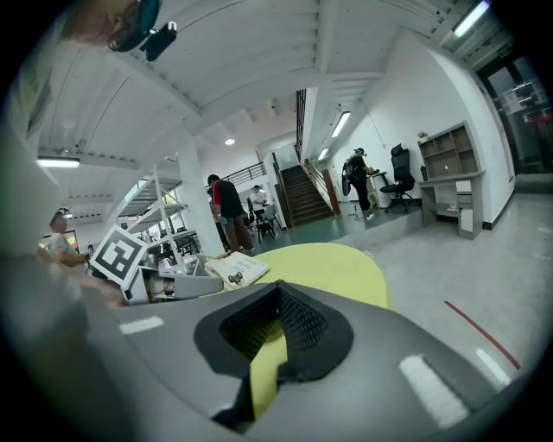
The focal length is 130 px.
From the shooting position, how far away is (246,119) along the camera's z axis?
575.1 centimetres

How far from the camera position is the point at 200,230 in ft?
5.564

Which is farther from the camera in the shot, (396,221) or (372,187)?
(372,187)

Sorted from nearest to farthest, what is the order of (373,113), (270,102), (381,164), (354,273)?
(354,273) < (373,113) < (381,164) < (270,102)

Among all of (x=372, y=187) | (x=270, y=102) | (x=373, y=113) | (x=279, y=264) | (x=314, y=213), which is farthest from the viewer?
(x=270, y=102)

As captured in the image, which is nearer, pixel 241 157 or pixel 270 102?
pixel 270 102

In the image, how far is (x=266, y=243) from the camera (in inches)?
103.94

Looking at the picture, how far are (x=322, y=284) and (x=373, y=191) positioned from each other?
3.220 m

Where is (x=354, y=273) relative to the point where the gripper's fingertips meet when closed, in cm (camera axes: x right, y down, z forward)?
(18.1, 7.4, 15.9)

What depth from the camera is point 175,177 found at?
160.3 centimetres

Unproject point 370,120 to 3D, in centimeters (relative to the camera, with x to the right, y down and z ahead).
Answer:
(192.0, -208.5, 203.8)

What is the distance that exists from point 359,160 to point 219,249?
3080 millimetres

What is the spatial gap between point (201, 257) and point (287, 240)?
1.481 m

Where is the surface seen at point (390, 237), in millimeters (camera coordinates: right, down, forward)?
(1571, 271, 1504)

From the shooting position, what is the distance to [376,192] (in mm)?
2311

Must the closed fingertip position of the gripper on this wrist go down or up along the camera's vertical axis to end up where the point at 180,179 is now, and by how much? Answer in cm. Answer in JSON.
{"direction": "up", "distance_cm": 66.2}

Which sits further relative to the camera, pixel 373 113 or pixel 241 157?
pixel 241 157

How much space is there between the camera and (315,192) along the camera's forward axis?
13.967 feet

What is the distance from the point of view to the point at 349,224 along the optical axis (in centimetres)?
207.4

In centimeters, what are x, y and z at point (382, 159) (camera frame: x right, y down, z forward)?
(218.0, -126.3, 220.7)

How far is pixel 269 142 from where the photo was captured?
268.73 inches

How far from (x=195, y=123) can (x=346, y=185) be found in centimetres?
305.0

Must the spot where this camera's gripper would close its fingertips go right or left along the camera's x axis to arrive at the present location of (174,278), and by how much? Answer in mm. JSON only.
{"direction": "left", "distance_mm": 133}

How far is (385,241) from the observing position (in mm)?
1514

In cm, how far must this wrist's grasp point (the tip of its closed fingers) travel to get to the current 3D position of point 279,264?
36.5

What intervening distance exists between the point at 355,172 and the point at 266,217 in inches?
86.64

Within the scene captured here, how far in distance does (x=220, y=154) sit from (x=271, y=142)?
10.164 ft
